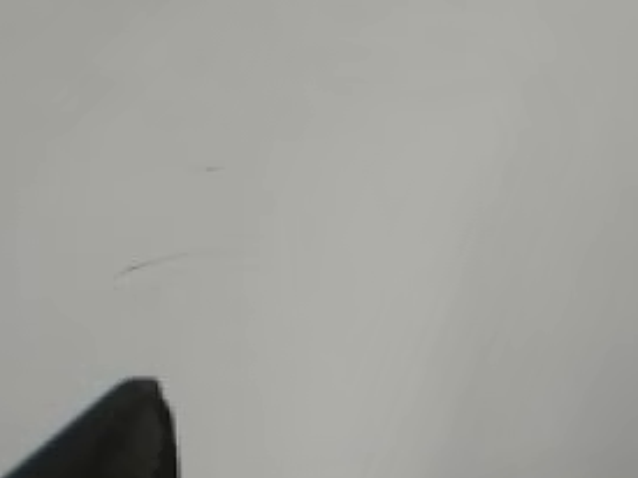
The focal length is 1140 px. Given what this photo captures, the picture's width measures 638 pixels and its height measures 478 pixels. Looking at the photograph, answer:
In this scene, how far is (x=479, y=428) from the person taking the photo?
34.3 cm

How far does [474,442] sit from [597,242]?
0.083 metres

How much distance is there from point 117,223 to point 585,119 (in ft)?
0.548

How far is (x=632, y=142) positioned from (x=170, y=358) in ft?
0.574

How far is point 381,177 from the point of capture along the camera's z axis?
1.301 feet

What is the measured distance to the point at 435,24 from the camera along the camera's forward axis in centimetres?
43.5

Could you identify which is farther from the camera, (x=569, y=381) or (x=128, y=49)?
(x=128, y=49)

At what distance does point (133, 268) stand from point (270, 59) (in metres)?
0.098

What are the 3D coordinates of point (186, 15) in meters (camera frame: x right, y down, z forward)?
(-0.050, -0.086, 0.446)

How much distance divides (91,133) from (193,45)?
5.2cm

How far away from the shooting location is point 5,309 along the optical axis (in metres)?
0.382

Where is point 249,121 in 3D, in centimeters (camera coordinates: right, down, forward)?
(-2.5, -4.2, 41.5)

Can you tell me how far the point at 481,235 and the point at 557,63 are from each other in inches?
3.30

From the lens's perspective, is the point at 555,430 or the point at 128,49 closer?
the point at 555,430

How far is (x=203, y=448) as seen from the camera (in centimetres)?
34.9

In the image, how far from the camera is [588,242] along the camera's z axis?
1.230 feet

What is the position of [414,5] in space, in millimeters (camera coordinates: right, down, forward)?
(37, -91, 441)

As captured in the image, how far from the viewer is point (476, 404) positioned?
1.138 ft

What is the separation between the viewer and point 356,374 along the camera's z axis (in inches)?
14.05

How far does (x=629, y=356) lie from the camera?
351 mm
